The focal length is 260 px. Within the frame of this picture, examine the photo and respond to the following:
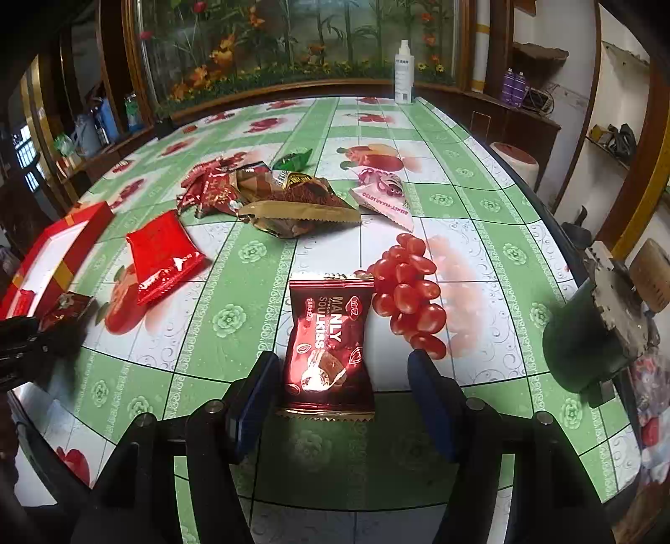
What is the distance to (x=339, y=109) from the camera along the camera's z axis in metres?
0.45

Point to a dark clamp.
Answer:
[594, 330]

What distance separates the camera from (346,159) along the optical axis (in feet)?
0.89

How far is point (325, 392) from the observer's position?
4.23 inches

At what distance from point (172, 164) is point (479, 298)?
47.7 cm

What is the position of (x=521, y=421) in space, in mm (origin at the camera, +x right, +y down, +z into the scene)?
(60, 45, 62)

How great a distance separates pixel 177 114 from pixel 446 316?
5.399 ft

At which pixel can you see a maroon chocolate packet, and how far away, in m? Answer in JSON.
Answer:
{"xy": [329, 342], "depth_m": 0.119}

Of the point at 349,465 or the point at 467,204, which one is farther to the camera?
the point at 467,204

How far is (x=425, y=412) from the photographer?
0.09 m

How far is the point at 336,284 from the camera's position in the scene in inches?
5.49

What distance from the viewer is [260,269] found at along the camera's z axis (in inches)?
6.64

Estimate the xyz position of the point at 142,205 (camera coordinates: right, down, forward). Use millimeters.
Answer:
(-265, -110, 254)

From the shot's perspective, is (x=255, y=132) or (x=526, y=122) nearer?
(x=255, y=132)

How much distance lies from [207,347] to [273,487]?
85mm

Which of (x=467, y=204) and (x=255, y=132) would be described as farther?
(x=255, y=132)

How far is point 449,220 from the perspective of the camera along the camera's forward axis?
7.68 inches

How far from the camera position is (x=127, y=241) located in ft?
0.68

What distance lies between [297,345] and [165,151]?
572 mm
